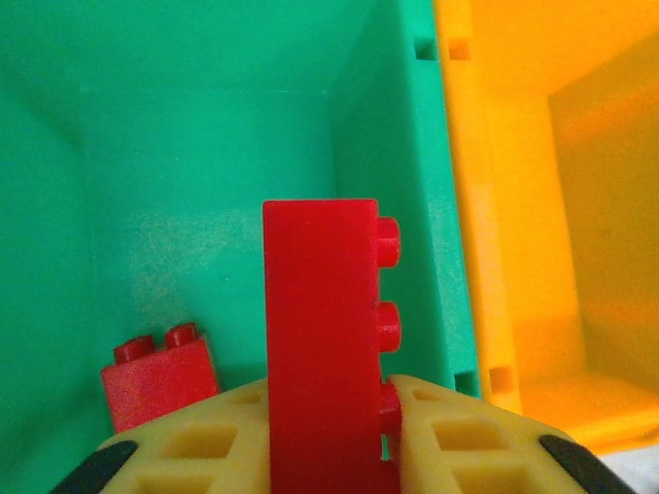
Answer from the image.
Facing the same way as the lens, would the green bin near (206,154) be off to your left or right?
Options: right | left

left

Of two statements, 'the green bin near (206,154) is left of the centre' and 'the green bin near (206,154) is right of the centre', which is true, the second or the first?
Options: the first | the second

the first

